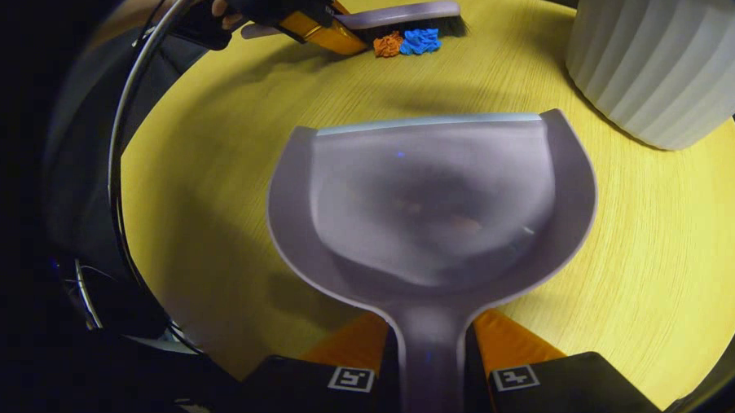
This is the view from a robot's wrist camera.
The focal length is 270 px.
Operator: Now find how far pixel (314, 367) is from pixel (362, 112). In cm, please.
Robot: About 22 centimetres apart.
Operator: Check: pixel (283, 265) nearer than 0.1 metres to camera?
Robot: No
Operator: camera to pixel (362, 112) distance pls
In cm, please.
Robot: That's 23 centimetres.
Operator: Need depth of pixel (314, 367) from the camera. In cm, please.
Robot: Somewhere near 7 centimetres.
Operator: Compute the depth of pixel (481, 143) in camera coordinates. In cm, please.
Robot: Roughly 16 centimetres from the viewpoint.
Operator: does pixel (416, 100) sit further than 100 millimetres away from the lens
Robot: Yes
